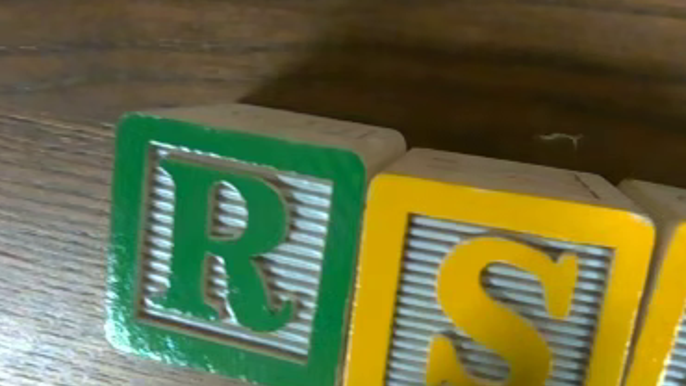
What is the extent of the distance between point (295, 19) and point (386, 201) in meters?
0.043

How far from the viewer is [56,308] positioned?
117 millimetres

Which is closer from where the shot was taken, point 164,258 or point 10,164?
point 164,258

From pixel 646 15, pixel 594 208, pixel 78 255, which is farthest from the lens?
pixel 78 255

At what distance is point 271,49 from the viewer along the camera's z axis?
0.322ft

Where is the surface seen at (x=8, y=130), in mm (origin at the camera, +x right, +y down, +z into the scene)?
(-60, -11, 113)

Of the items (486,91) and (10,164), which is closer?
(486,91)

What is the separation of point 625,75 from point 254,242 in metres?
0.059

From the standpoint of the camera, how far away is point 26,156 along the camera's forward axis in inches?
4.44

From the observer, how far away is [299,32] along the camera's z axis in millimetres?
97

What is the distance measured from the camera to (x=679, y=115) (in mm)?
85

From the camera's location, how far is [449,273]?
0.217 feet

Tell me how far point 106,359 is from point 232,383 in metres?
0.025

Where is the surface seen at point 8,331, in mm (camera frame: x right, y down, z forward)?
(-64, 27, 121)

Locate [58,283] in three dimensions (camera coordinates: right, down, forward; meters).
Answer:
(-0.053, 0.017, 0.116)

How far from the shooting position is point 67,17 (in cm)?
10.6

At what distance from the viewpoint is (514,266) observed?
0.064 meters

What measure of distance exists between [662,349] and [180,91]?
0.267ft

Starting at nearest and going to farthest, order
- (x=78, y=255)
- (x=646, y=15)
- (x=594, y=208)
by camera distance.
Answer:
(x=594, y=208)
(x=646, y=15)
(x=78, y=255)

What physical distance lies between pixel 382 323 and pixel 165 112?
37 millimetres

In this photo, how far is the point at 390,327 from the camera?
69mm

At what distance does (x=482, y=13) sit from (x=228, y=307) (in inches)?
2.19

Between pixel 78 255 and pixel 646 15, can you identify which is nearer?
pixel 646 15
